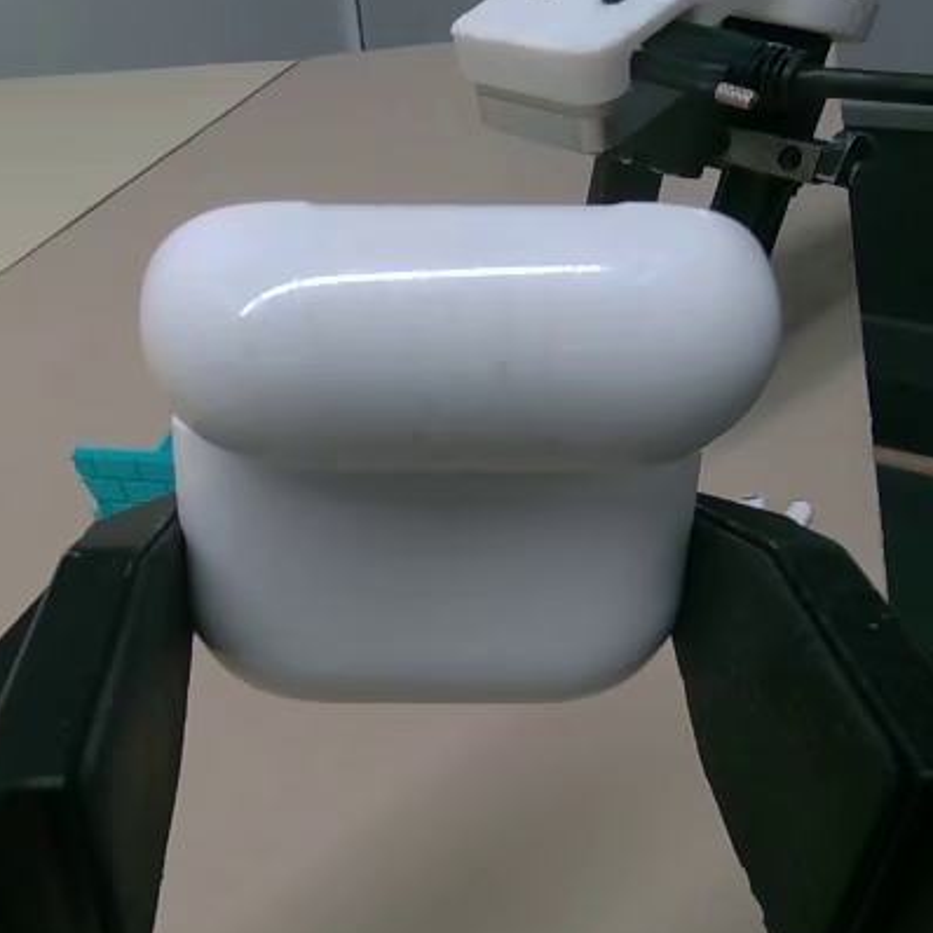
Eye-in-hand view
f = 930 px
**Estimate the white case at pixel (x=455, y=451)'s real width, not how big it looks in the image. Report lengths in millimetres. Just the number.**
45

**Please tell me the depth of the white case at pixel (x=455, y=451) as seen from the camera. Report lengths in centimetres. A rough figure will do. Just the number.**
7

